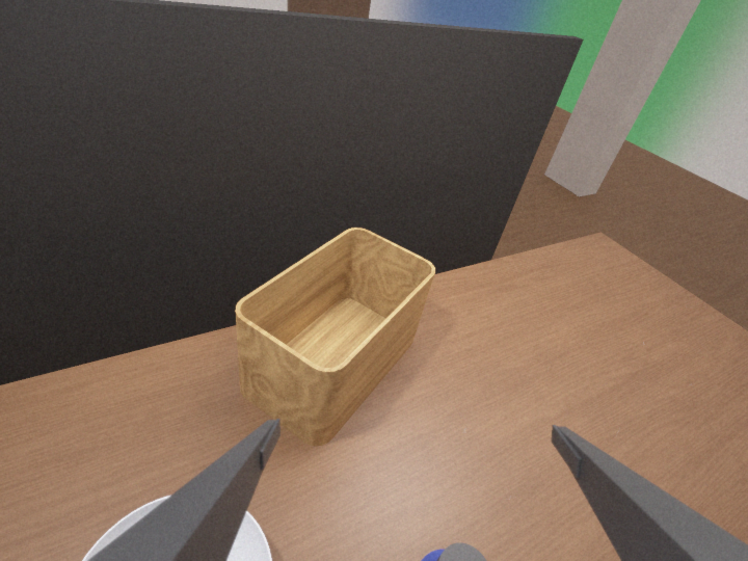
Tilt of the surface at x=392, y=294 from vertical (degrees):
0 degrees
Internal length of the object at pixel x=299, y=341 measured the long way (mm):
174mm
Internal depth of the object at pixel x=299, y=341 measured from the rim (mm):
100mm
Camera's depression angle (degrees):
39 degrees
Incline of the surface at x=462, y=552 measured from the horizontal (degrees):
0 degrees
